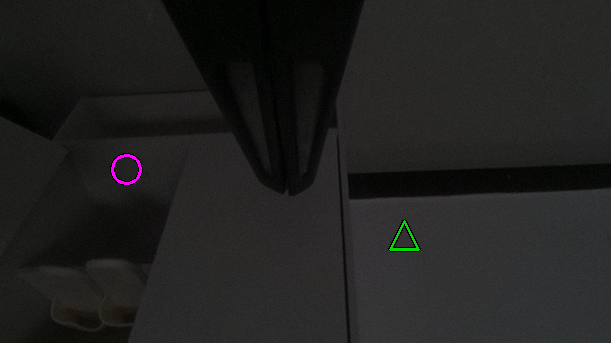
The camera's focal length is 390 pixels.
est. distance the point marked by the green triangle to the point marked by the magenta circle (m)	0.634
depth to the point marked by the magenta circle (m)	0.825
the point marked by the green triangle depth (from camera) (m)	0.918
